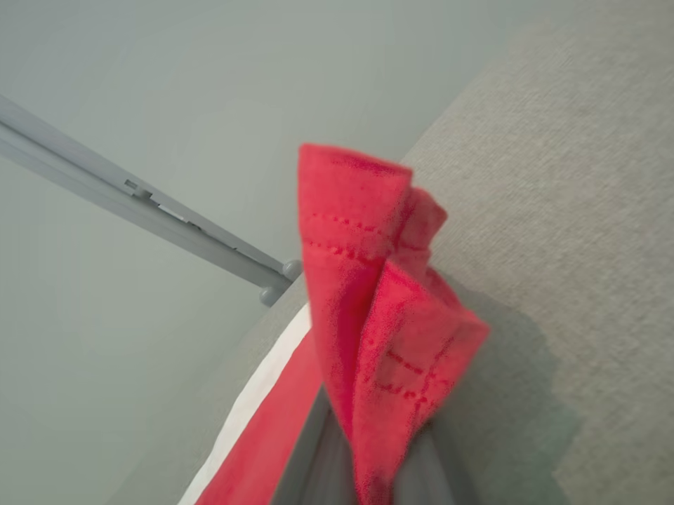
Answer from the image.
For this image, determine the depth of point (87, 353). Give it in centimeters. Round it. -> 63 cm
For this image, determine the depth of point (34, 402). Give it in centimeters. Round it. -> 65 cm
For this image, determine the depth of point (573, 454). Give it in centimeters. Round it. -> 9 cm
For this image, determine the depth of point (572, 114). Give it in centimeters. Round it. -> 17 cm
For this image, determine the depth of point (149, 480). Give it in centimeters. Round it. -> 32 cm
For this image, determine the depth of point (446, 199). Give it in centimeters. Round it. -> 21 cm
